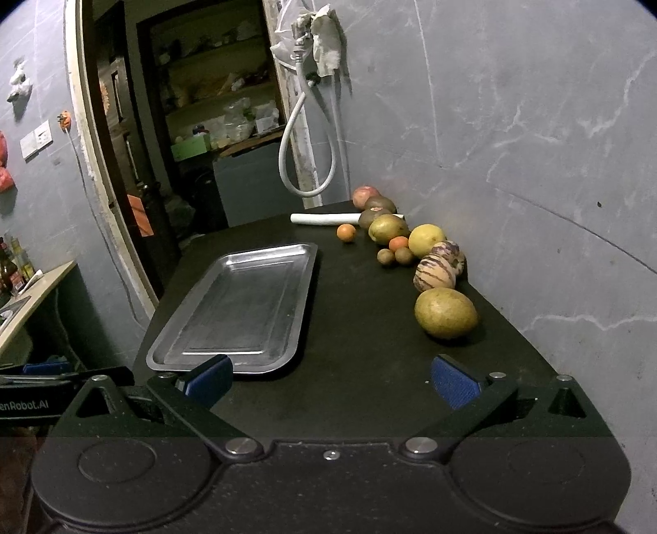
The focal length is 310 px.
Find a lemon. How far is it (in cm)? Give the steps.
Pixel: (426, 240)
Opposite edges: (409, 249), (439, 227)
Size in pixels = √((439 − 409)² + (249 − 227)²) = 37 px
Physical size ≈ 5.5 cm
Distance from the camera = focal length × physical size ÷ size in pixels = 310 × 5.5 ÷ 37 = 46.1 cm
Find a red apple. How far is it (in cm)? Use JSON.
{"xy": [366, 194], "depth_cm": 65.3}
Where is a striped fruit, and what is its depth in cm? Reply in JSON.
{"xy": [434, 273], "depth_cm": 35.1}
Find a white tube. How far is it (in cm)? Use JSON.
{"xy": [325, 219], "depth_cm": 63.2}
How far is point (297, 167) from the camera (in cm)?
98.8
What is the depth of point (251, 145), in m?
1.249
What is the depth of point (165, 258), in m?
1.655
